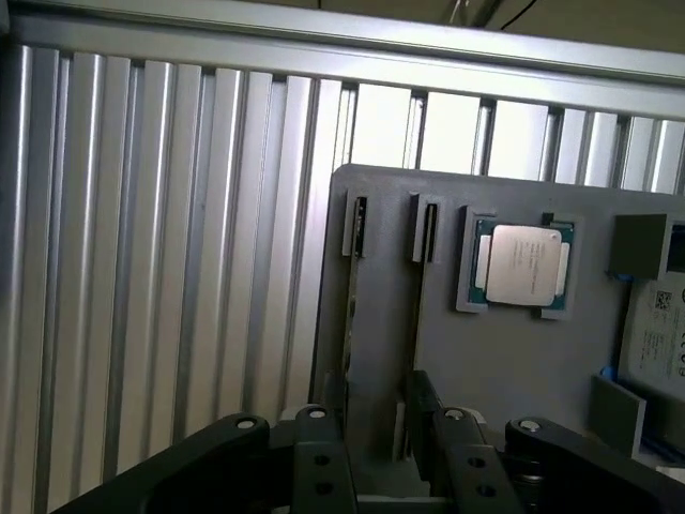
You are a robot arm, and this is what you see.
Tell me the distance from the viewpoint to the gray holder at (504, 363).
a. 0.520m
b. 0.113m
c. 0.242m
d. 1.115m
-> c.
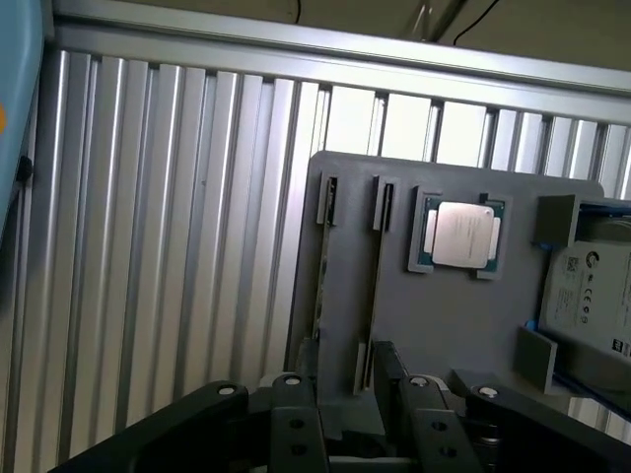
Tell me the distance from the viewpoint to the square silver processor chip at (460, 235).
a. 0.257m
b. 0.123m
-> a.
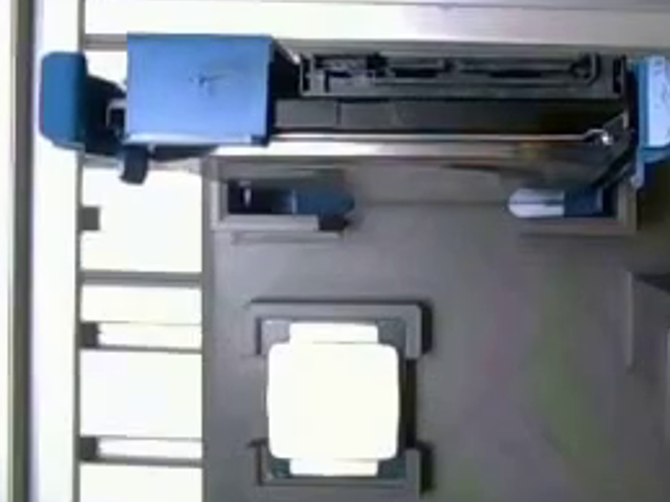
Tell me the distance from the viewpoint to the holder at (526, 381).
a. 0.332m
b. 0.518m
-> a.
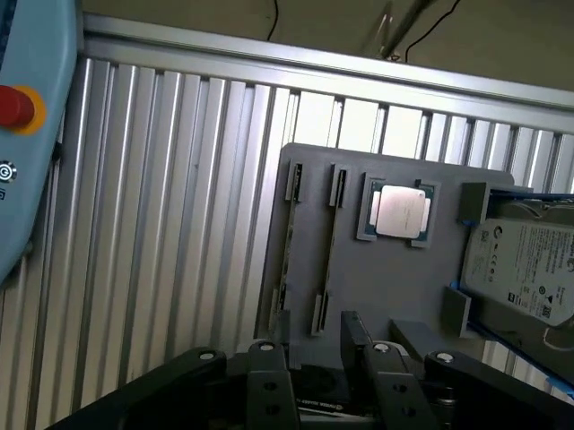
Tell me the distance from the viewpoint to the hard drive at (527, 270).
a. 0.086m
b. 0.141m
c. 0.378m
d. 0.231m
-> d.
